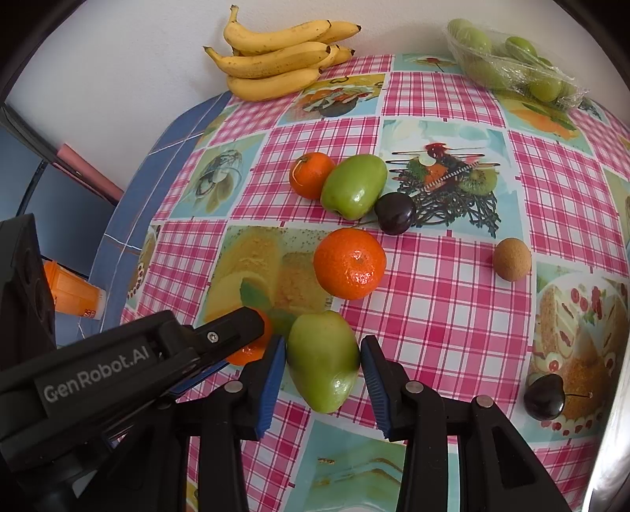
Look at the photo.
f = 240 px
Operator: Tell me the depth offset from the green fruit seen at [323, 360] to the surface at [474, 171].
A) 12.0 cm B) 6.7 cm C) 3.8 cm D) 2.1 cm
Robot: C
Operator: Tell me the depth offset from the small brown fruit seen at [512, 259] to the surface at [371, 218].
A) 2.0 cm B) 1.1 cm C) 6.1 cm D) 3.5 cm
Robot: C
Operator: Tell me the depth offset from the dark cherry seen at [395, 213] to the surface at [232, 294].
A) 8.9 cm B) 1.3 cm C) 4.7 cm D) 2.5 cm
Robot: C
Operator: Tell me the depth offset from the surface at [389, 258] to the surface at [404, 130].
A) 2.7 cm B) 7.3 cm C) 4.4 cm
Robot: A
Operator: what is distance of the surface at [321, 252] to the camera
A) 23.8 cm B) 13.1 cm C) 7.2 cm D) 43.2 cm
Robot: B
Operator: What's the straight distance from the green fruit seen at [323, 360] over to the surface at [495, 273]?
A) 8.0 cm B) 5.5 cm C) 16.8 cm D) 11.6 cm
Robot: D
